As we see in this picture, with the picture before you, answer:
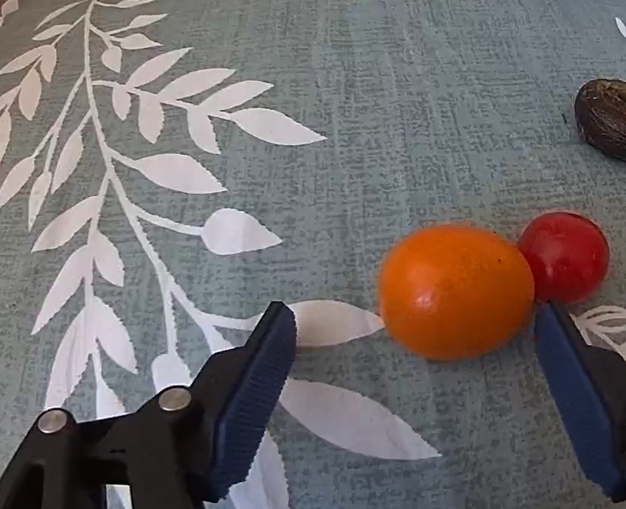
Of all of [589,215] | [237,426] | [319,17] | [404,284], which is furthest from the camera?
[319,17]

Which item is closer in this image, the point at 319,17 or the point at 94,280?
the point at 94,280

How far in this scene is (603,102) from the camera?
0.145 meters

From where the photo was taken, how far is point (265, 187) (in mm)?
165

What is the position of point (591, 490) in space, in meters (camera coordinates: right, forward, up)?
(0.072, 0.098, -0.070)

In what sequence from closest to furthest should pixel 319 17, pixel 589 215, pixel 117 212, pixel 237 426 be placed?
pixel 237 426, pixel 589 215, pixel 117 212, pixel 319 17

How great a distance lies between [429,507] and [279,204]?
0.109 m

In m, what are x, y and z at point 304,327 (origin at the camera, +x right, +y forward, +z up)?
(-0.003, 0.137, -0.022)

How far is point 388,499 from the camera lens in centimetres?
10.8

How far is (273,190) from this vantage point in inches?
6.46

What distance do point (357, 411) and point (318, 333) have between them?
0.086 ft

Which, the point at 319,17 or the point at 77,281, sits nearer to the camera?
the point at 77,281

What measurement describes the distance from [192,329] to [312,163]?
0.247 feet

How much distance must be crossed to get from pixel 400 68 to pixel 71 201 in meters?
0.158

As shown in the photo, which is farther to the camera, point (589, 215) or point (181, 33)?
point (181, 33)

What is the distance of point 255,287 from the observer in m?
0.145

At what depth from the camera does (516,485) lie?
10.4 centimetres

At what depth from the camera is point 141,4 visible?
0.252m

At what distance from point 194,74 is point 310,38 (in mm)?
61

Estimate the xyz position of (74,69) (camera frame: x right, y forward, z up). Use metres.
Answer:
(-0.143, 0.221, 0.097)

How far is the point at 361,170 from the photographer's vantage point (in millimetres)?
165

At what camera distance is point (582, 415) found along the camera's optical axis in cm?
7.6

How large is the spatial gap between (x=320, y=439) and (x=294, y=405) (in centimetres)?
1.2
